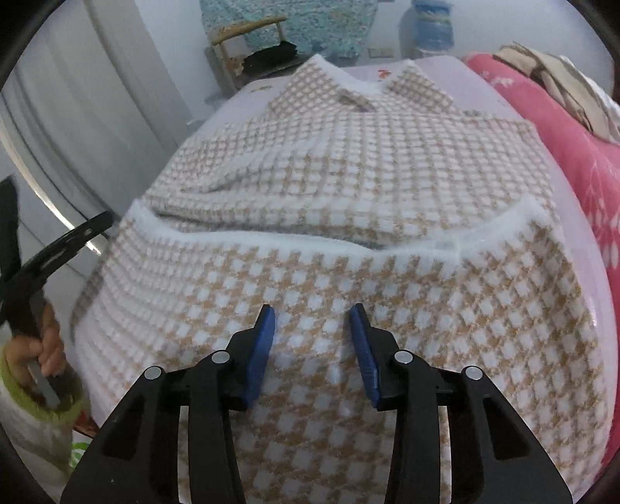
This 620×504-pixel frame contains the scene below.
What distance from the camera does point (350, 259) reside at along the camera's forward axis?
12.1 centimetres

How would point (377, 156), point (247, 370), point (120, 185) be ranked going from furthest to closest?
point (120, 185) > point (377, 156) > point (247, 370)

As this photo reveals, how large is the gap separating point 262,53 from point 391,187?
4.031 ft

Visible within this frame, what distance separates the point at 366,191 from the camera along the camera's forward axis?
0.15 metres

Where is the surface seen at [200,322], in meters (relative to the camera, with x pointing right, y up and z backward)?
(-0.070, -0.041, -0.129)

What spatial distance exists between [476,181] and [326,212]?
0.11 metres

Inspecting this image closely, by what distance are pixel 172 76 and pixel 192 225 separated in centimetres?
151.7

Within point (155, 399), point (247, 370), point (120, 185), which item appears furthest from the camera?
point (120, 185)

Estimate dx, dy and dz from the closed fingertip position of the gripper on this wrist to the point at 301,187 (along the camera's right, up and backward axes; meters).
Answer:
(-0.012, 0.084, -0.034)

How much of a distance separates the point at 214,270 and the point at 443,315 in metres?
0.14

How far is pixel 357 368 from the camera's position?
98 millimetres

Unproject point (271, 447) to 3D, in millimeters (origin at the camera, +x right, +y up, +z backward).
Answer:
(-21, -91, -84)

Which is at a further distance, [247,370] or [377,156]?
[377,156]

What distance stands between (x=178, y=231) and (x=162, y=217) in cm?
4.6

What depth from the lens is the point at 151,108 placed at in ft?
3.37

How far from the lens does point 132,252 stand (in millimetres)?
182

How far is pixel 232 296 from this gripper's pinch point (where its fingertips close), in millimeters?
52

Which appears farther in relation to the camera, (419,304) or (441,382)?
(419,304)

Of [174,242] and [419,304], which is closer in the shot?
[419,304]

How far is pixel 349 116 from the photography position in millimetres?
206

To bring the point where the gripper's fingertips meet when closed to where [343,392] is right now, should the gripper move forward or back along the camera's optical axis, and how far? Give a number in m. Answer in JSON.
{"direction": "back", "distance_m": 0.035}

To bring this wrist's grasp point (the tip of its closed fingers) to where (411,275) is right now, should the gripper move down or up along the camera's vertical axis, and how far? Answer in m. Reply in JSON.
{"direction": "up", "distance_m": 0.027}

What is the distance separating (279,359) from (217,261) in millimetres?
77

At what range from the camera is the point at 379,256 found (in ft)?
0.38

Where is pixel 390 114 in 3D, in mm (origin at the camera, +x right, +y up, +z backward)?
(73, 139, -197)

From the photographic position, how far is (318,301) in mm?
118

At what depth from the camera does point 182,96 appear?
1079mm
